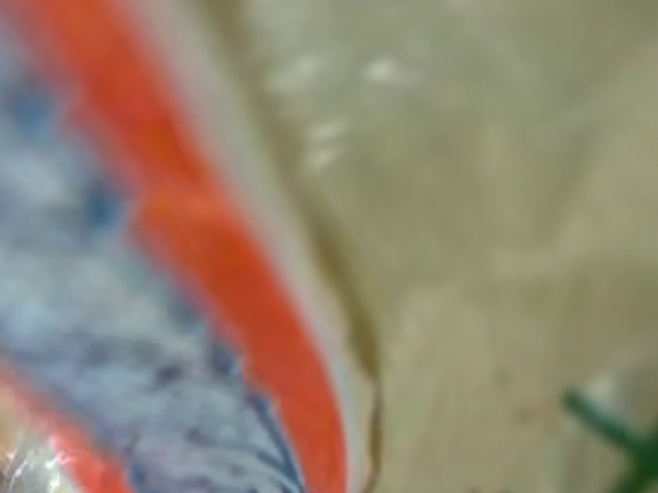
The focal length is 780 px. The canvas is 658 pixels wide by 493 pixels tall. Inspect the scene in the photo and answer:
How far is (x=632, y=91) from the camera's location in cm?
6.6

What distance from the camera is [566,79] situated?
0.226 feet

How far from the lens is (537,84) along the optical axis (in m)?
0.070

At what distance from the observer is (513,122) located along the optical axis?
7.3 cm

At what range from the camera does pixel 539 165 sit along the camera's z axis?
74 millimetres

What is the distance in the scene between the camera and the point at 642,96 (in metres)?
0.066

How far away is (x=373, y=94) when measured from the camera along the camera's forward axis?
78 millimetres

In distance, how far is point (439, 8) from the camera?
71 mm
